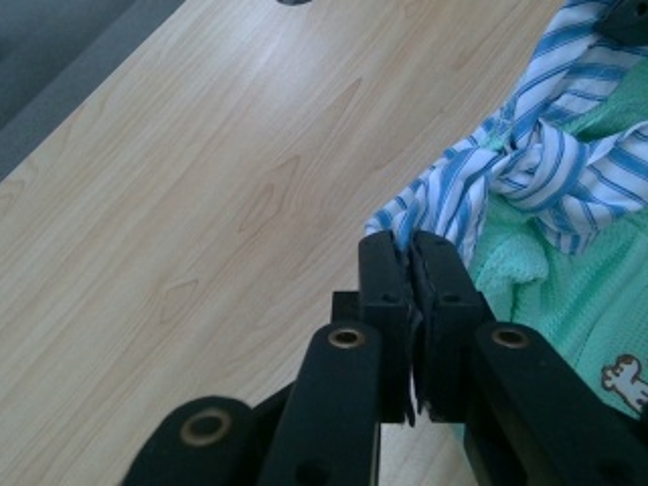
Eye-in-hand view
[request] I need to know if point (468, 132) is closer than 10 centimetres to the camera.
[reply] no
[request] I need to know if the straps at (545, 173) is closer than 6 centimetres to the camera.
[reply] no
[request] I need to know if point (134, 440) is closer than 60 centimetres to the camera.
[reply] yes
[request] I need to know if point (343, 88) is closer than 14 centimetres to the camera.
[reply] no
